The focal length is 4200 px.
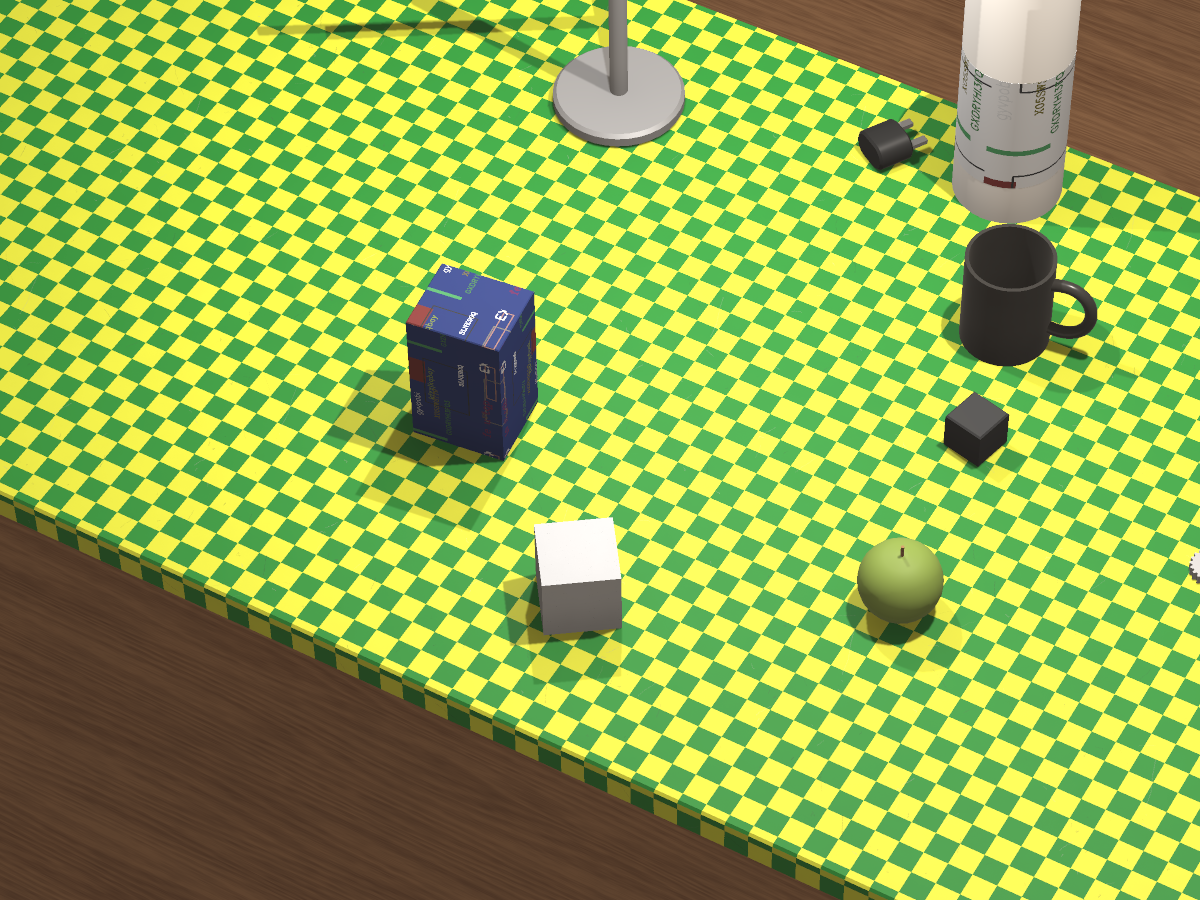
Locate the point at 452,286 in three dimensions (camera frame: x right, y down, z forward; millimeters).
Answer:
(-110, -122, 3124)

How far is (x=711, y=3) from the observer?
14.867ft

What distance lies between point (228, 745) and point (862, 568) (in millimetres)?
1019

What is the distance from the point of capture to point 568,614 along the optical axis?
305.4 cm

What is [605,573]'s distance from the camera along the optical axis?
119.37 inches

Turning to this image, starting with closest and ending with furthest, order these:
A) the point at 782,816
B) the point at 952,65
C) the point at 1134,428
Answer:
the point at 782,816, the point at 1134,428, the point at 952,65

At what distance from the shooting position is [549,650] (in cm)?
306.0

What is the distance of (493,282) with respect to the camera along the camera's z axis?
312.6 cm

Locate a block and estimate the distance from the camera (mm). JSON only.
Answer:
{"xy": [976, 429], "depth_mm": 3147}

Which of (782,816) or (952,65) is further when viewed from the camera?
(952,65)

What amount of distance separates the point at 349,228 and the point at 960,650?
62.8 cm

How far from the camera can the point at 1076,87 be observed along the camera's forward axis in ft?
14.572

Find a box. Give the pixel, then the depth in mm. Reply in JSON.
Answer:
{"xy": [472, 361], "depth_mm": 3103}

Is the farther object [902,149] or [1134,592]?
[902,149]

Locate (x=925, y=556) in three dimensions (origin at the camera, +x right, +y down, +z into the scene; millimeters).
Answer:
(236, 77, 3043)

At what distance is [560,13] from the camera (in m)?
3.492

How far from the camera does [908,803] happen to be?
116.85 inches

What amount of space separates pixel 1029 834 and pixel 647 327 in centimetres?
55.0

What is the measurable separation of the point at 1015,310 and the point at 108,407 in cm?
69.6
